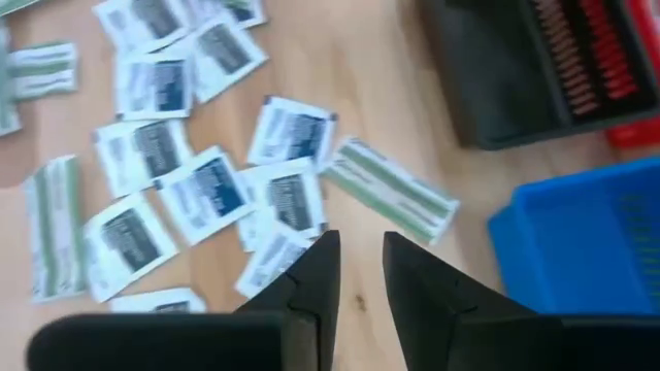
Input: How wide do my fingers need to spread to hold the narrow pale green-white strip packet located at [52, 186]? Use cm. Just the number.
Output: 3.0
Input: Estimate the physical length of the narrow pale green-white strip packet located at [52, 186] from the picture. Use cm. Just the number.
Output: 8.7
